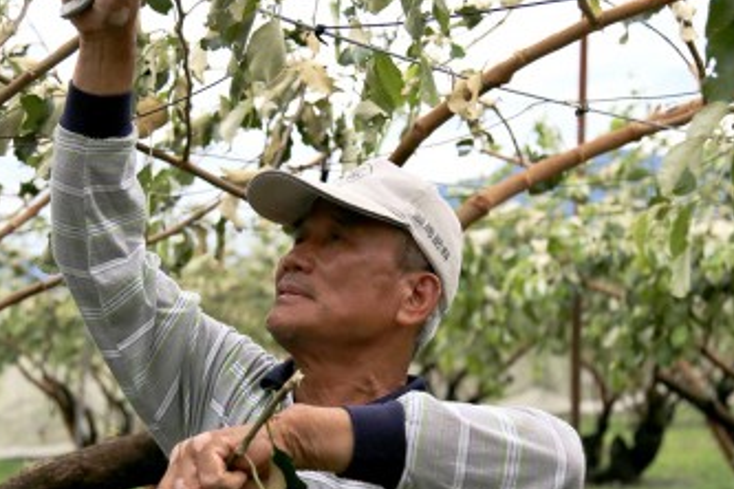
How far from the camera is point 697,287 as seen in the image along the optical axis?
6.04m

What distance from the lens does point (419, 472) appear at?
126 centimetres

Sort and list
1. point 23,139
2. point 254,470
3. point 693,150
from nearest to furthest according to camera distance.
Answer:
1. point 254,470
2. point 693,150
3. point 23,139

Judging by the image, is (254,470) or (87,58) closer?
(254,470)

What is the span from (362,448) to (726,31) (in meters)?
0.44

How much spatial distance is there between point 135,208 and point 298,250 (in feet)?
0.71

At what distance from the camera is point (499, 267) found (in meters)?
7.46

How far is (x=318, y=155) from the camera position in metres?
2.79

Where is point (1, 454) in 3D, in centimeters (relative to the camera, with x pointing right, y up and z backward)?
(-425, -245, -1755)

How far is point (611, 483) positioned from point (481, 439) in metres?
12.9

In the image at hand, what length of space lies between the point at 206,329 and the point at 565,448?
1.97ft

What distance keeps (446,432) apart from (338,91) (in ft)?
4.03

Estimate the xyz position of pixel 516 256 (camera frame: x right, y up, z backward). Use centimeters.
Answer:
(69, -6, -707)

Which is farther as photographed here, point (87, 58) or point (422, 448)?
point (87, 58)

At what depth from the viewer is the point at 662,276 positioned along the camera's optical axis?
18.5ft

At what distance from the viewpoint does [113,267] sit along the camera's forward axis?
5.48 ft

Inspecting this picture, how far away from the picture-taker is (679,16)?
2488 mm

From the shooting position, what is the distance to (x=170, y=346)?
182 cm

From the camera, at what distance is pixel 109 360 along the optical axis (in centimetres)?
175

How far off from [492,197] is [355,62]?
1.50 feet

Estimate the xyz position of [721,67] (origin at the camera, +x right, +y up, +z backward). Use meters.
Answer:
(0.28, 0.14, -1.24)

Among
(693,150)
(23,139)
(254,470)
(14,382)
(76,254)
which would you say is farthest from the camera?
(14,382)

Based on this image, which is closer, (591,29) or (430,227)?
(430,227)
